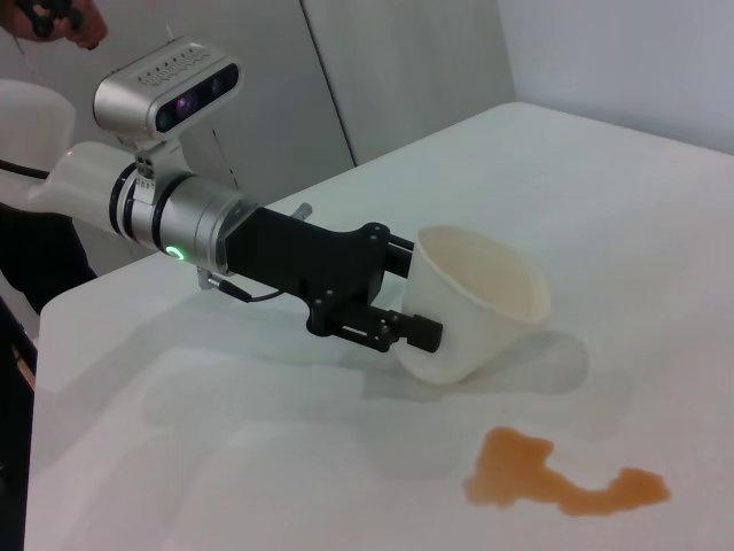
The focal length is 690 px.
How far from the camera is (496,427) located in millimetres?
399

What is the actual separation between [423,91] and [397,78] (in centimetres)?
10.1

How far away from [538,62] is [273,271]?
0.543 metres

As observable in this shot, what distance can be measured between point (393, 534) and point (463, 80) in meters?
0.829

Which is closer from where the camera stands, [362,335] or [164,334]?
[362,335]

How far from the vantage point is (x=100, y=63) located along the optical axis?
150.5 centimetres

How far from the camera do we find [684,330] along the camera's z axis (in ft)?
1.404

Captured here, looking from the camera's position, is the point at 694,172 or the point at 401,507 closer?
the point at 401,507

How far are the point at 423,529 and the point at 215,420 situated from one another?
7.37 inches

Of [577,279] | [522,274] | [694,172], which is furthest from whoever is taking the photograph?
[694,172]

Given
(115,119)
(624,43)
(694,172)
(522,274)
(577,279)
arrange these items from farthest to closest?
(624,43)
(694,172)
(577,279)
(522,274)
(115,119)

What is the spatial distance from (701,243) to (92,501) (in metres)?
0.447

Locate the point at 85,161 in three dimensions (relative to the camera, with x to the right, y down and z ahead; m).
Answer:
(-0.172, -0.069, 0.417)

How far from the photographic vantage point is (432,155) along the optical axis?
2.628ft

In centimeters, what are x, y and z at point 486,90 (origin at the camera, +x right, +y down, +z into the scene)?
(16.1, -27.0, 100.4)

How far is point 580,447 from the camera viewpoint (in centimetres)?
37.1

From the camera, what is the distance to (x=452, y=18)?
1.006m

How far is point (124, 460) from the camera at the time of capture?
1.535 ft

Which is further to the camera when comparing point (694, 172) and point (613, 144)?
point (613, 144)

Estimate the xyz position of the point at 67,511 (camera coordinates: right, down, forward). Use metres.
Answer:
(-0.193, 0.147, 0.439)

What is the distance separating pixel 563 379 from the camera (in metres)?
0.419

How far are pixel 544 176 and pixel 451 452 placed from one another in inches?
14.20

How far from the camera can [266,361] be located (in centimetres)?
52.4
